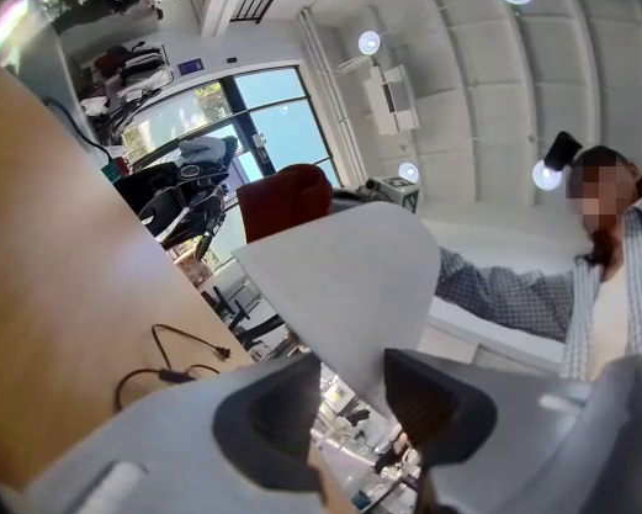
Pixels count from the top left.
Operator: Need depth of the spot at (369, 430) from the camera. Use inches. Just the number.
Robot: 136.0
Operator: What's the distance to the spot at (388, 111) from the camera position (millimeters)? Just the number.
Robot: 3055
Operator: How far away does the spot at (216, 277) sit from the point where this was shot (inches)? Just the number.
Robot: 127.2
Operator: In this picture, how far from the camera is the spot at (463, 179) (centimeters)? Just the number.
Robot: 325.6
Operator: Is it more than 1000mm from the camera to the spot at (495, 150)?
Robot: yes
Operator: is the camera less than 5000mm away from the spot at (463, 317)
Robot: yes
